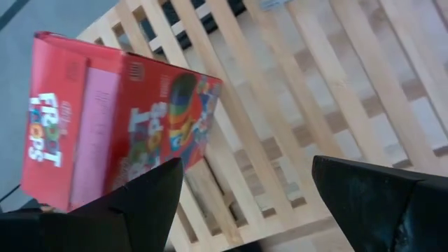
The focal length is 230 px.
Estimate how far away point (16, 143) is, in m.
1.39
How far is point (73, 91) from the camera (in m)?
0.09
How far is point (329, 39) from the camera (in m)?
0.17
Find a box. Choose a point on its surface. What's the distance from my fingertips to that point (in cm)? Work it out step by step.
Where the fingertips would meet: pixel (247, 168), depth ≈ 11.0 cm
Box: pixel (122, 106), depth ≈ 8.8 cm
Ahead = object depth - fingertip depth = 8.8 - 11.0 = -2.2 cm
Right of the fingertips ≈ -5.1 cm
Down from the fingertips ≈ -2.8 cm
Total distance = sqrt(ahead^2 + right^2 + down^2) = sqrt((-2.2)^2 + (-5.1)^2 + (-2.8)^2) = 6.2 cm
